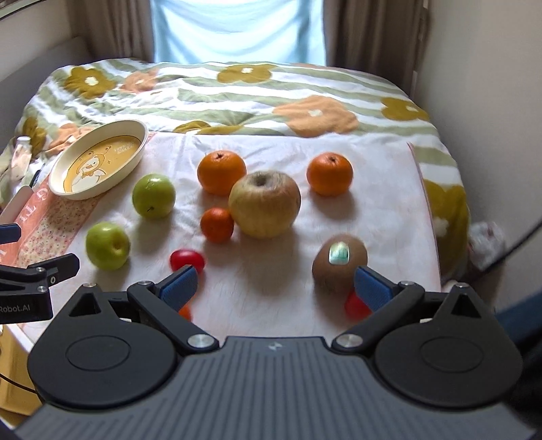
(1) To reach the big yellow apple, does the white cloth located at (372, 210) need to go left or right, judging by the image?
Solution: Left
(2) The white cloth located at (372, 210) stays where it is. Does the small tangerine need to be moved left or right to reach it?
Solution: Right
(3) Given the location of the kiwi located at (339, 267), what camera-frame translation (left/right, up/down, forward/back) would bring the small tangerine located at (217, 224) to it?
Solution: 11.4 centimeters right, 3.4 centimeters down, 4.1 centimeters back
(4) Does the big yellow apple measure wider than 3.1 centimeters? Reply YES or NO.
Solution: YES
(5) Based on the image, is the small tangerine more than 7 centimeters across? Reply YES or NO.
Solution: NO
